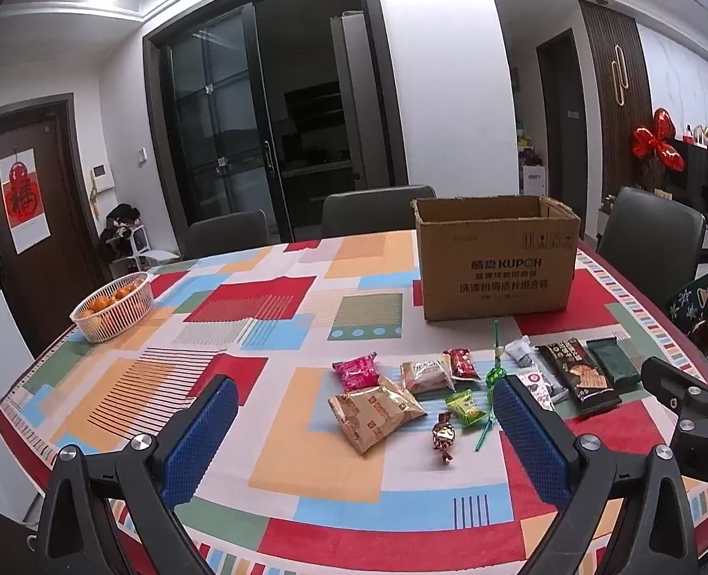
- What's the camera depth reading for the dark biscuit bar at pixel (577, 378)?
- 10.3 in from the camera.
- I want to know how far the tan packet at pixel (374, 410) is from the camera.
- 10.9 in, roughly.
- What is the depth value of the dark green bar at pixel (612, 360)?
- Depth: 10.6 in.
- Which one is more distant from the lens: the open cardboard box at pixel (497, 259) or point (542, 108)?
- Point (542, 108), it's more distant.
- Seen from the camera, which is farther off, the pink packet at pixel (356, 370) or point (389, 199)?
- My answer is point (389, 199).
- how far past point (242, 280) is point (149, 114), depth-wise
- by 29.8 in
